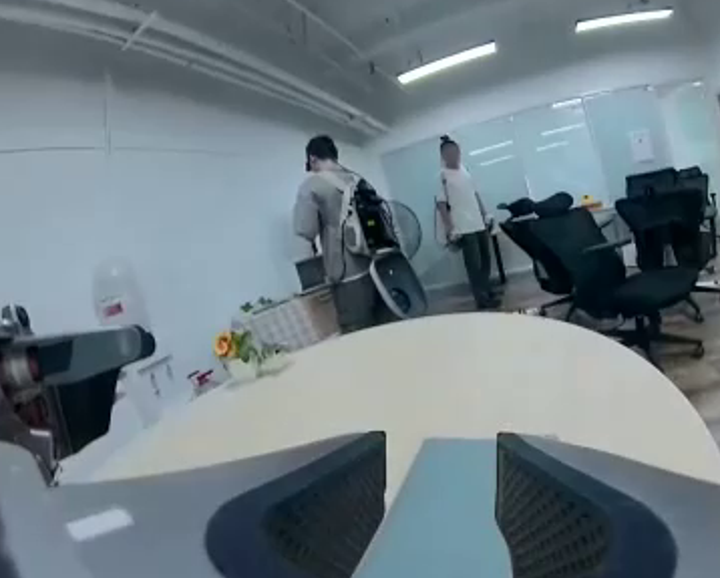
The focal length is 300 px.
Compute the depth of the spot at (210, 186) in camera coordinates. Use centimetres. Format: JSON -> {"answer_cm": 245.2}
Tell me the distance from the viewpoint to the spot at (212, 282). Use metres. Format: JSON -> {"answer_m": 2.340}
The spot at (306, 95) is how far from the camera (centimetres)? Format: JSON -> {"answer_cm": 295.0}
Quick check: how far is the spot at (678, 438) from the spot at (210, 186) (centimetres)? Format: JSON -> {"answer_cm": 292.6}
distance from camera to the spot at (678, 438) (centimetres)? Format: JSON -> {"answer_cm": 16.3}
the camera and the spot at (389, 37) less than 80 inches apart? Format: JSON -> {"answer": false}
